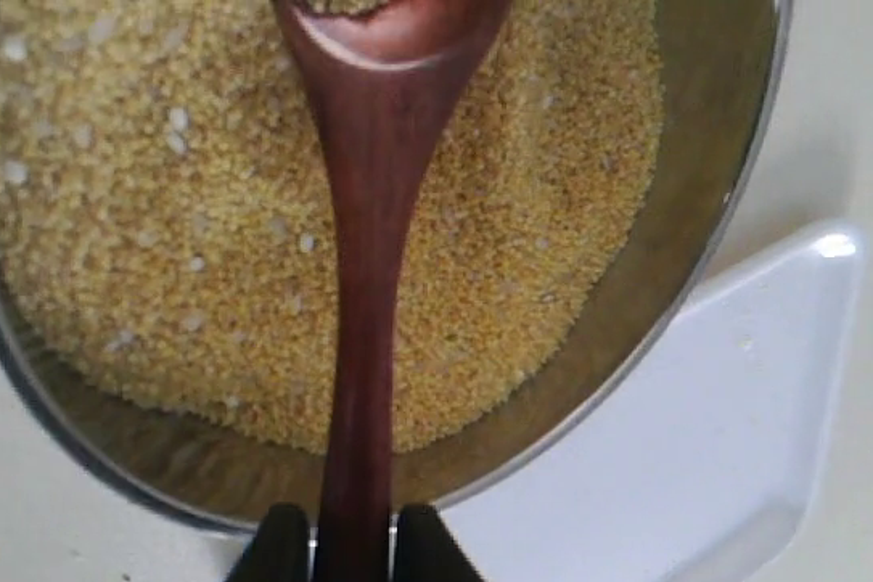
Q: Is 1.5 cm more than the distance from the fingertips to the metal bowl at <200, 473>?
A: No
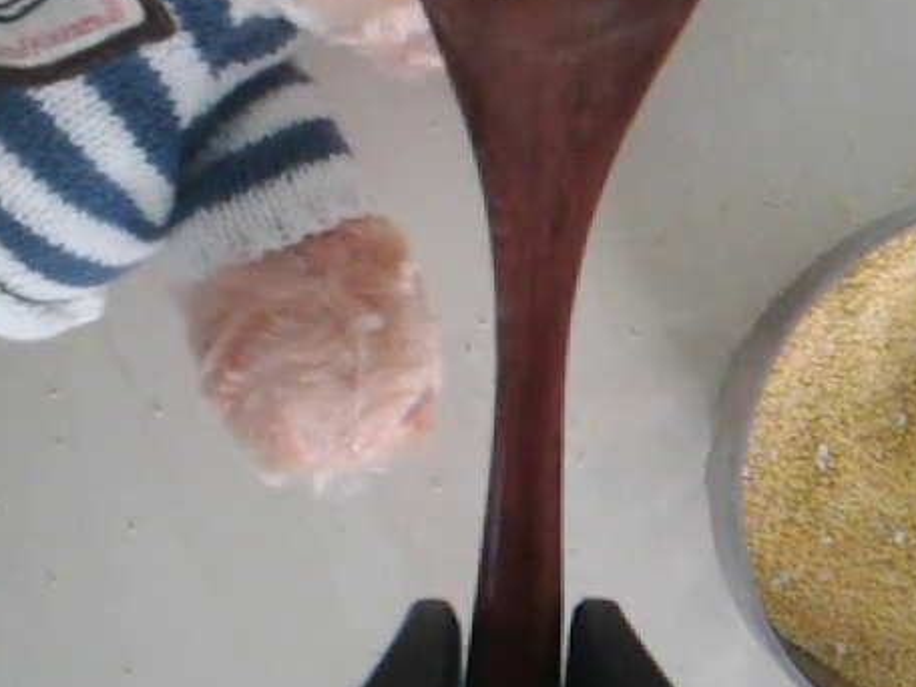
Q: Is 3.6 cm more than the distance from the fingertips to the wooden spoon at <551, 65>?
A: No
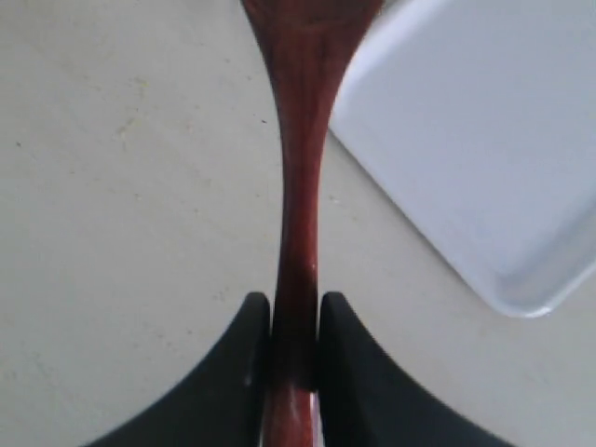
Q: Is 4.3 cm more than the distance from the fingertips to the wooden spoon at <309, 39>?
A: No
